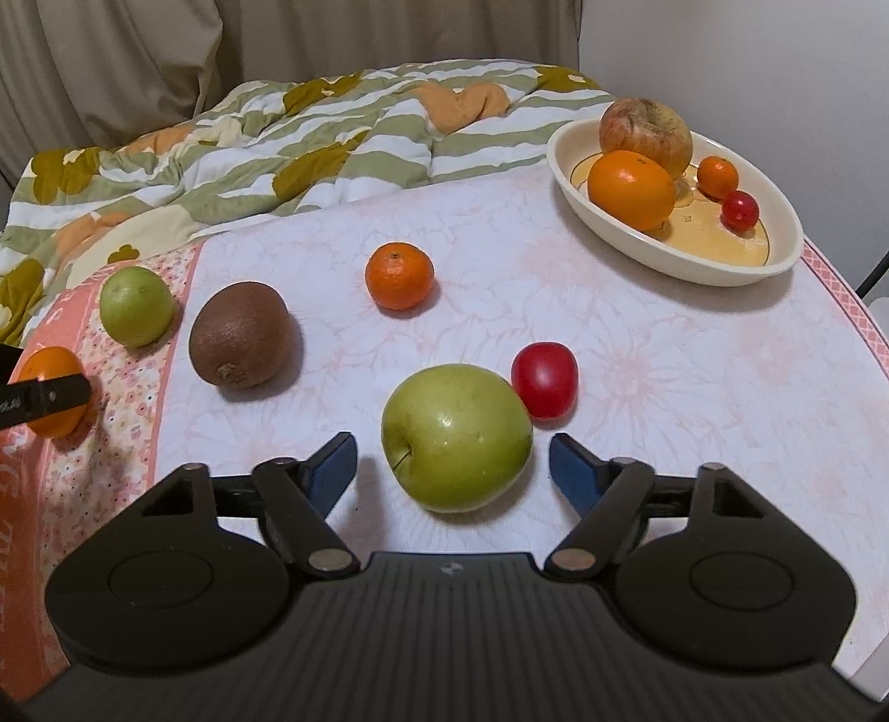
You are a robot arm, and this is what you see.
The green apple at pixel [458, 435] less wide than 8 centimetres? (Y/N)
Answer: Y
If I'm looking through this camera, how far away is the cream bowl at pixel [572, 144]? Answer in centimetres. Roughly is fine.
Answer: 28 centimetres
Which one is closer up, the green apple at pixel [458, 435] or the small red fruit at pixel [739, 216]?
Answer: The green apple
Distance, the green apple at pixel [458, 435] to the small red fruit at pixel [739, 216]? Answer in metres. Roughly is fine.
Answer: 0.26 metres
